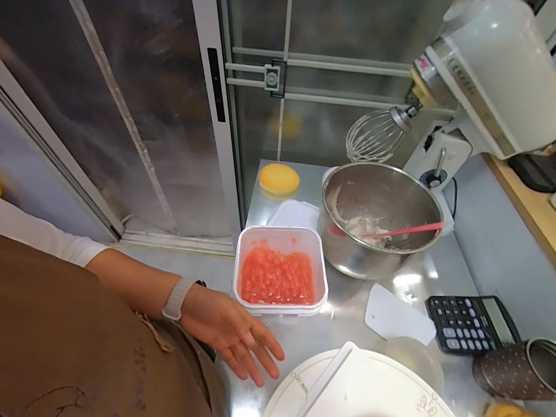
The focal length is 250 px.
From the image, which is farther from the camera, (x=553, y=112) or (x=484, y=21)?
(x=553, y=112)

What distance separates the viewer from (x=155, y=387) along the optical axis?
0.801 feet

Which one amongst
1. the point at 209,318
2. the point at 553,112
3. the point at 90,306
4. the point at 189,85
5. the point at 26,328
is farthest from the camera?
the point at 189,85

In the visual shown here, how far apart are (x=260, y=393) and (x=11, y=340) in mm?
425

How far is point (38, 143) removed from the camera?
1067 mm

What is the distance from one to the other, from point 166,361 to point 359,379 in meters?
0.260

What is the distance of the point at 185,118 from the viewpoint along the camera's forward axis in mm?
1101

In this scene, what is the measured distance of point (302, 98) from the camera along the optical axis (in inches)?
28.39

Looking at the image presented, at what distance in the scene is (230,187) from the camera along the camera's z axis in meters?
1.179

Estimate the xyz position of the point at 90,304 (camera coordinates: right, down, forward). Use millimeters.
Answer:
(-158, 81, 208)

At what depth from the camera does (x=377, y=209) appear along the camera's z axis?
0.635 metres

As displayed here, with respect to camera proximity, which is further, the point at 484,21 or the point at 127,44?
the point at 127,44

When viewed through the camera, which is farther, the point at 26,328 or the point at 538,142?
the point at 538,142

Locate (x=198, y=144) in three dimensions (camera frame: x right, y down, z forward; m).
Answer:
(-0.378, -0.302, 1.167)

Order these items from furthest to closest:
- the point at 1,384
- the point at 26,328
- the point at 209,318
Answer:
the point at 209,318 > the point at 26,328 > the point at 1,384

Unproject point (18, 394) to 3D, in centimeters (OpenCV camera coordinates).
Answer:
(-14.9, 10.7, 14.2)

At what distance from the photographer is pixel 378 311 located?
1.840 ft

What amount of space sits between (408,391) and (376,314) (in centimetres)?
20.8

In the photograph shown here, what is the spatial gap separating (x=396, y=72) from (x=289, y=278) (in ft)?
1.935

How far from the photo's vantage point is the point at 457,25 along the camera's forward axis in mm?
413

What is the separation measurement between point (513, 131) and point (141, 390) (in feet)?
2.385

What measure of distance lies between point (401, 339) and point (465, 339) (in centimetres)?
19.6

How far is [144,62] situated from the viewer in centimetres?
93.8
